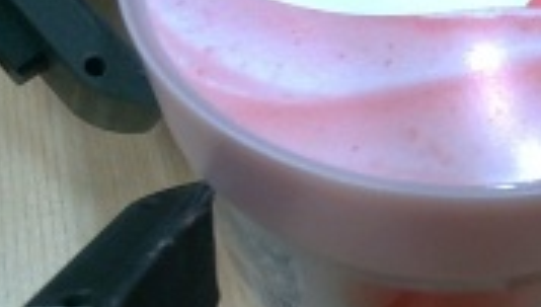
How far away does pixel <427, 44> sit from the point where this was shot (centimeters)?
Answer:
about 7.6 cm
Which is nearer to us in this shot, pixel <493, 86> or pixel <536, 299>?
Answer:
pixel <493, 86>
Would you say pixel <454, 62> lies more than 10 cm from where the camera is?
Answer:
no
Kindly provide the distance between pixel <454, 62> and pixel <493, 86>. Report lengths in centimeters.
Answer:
about 0.6 cm
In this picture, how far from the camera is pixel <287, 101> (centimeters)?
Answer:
about 7.2 cm
